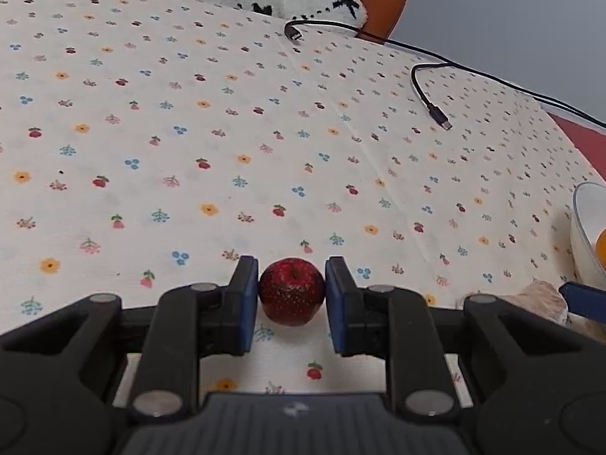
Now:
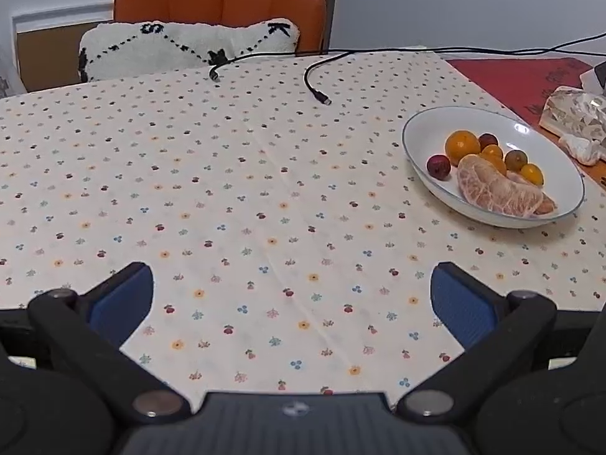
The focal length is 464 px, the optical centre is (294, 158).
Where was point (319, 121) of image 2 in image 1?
[443, 153]
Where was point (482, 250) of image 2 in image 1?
out of view
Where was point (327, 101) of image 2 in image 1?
[446, 124]
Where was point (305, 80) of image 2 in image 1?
[413, 84]
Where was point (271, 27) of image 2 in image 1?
[337, 0]
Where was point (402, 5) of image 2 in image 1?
[451, 27]
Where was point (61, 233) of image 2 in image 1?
out of view
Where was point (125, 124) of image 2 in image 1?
[153, 63]
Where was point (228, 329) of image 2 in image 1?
out of view
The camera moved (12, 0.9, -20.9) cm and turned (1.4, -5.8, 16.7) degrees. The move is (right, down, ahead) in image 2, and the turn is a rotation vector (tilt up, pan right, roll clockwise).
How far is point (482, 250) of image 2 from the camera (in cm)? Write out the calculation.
Match in image 1: out of view, so can't triangulate
Depth ≈ 39.0 cm
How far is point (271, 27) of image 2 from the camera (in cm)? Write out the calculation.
Match in image 1: (337, 0)
Lens distortion: too large to triangulate
Depth ≈ 96.8 cm
